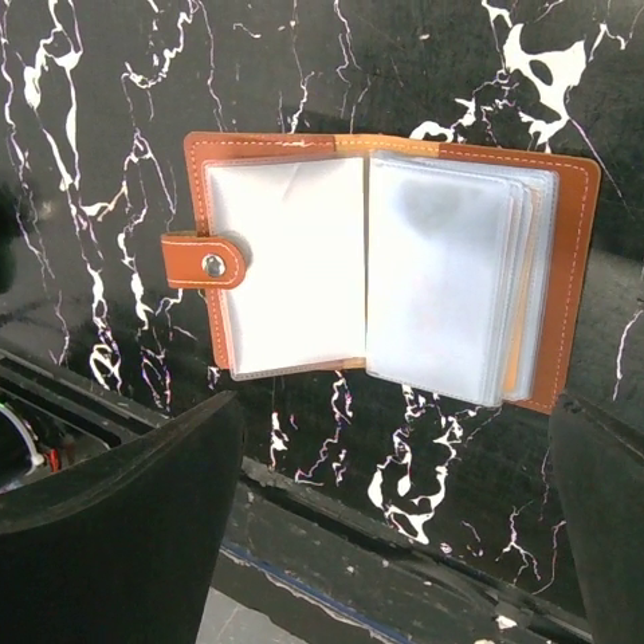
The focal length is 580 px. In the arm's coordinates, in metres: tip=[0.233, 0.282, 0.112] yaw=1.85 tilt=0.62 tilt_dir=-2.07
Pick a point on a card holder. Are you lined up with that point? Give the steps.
Card holder: pixel (462, 262)
Where the gripper would land if lowered straight down: (496, 289)
Gap right in the image ~ -0.014 m
Gap up in the image ~ 0.009 m
Image right, in the arm's axes = (cos(yaw), sin(yaw)) = (cos(1.85), sin(1.85)) = (-0.276, 0.961)
Image up, in the arm's axes = (-sin(yaw), cos(yaw)) = (-0.961, -0.276)
Move = gap right * image right + gap up * image up = -0.014 * (-0.276, 0.961) + 0.009 * (-0.961, -0.276) = (-0.005, -0.016) m
Goal = tip + move = (0.233, 0.282) + (-0.005, -0.016) = (0.228, 0.266) m
Length of the move = sqrt((-0.005)**2 + (-0.016)**2) = 0.017 m
Lined up (within 0.02 m)? 0.017 < 0.02, so yes
